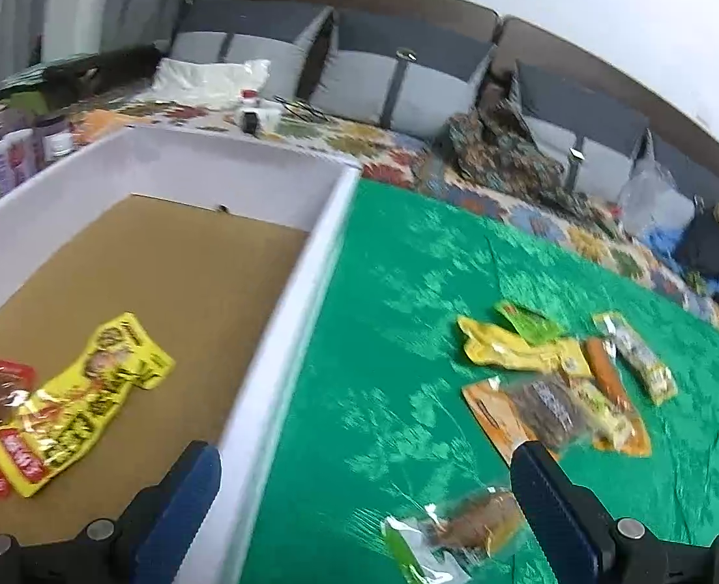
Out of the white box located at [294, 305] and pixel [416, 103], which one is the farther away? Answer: Pixel [416, 103]
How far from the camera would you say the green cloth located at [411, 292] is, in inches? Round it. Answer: Roughly 18 in
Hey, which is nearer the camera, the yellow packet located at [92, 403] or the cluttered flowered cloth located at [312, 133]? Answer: The yellow packet
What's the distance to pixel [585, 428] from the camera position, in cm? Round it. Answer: Roughly 33 cm
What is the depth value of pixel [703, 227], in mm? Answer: Roughly 1147 mm
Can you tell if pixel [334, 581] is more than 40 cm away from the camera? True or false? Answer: False
